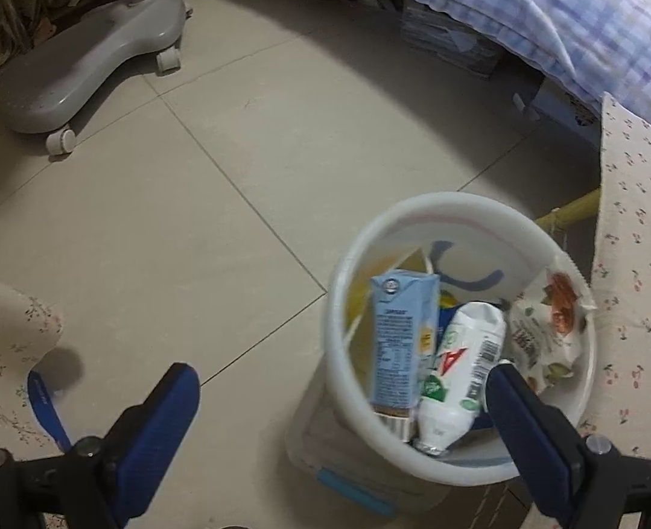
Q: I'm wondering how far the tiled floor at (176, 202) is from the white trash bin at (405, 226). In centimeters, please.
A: 46.6 cm or so.
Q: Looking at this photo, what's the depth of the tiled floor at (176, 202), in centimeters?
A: Approximately 58.7 cm.
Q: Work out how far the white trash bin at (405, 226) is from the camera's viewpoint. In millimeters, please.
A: Its depth is about 243 mm.
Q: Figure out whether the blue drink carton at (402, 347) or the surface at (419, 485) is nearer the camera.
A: The blue drink carton at (402, 347), by the look of it.
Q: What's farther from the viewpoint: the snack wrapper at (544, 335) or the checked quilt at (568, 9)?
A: The checked quilt is the more distant one.
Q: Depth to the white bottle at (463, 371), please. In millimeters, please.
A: Maybe 238 mm.
